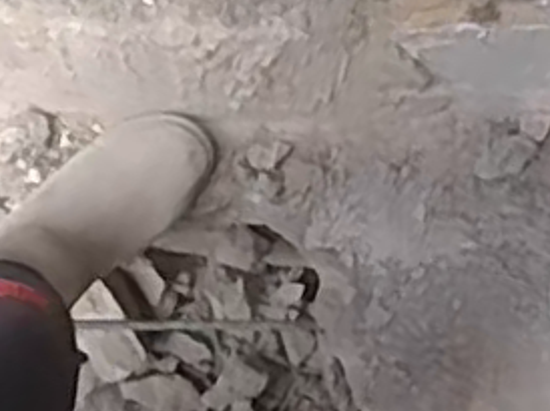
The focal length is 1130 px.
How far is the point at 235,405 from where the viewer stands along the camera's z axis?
1.420 metres

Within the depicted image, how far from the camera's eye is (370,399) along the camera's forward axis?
3.756 ft

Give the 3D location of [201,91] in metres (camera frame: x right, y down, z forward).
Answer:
(-0.070, -0.110, 1.077)

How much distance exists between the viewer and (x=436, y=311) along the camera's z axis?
1.153 metres

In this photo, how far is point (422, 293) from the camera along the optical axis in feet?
3.789

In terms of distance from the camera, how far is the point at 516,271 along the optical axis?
116.2 centimetres

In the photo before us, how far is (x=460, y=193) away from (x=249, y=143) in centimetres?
22.2

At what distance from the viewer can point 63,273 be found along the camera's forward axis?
1035mm

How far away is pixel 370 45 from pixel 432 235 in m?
0.269

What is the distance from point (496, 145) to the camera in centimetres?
115.6

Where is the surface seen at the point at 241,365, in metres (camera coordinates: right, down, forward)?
(-0.042, 0.200, 1.430)

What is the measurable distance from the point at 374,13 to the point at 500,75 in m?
0.144

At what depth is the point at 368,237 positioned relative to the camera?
3.821 ft

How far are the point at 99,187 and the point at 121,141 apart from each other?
0.168 ft

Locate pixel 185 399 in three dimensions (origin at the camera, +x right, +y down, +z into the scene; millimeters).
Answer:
(-111, 241, 1423)

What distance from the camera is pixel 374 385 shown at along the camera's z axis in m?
1.146

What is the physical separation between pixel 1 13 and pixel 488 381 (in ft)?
1.940
